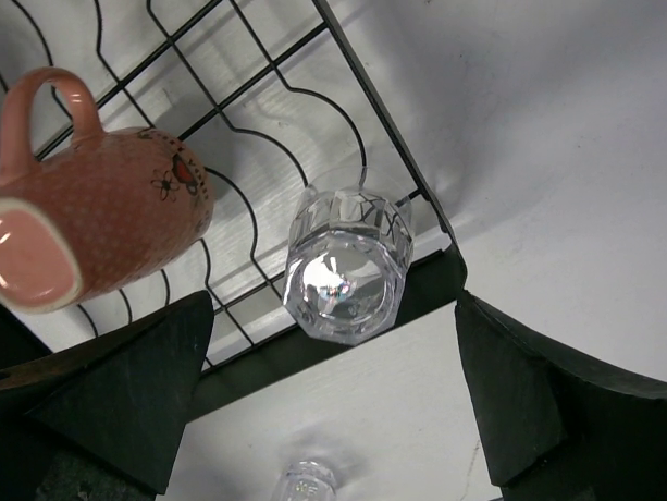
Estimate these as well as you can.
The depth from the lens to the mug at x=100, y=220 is 16 centimeters.
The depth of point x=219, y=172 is 24 centimeters.
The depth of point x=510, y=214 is 24 centimeters.
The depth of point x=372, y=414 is 31 centimeters.
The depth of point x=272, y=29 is 21 centimeters.
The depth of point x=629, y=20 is 19 centimeters.
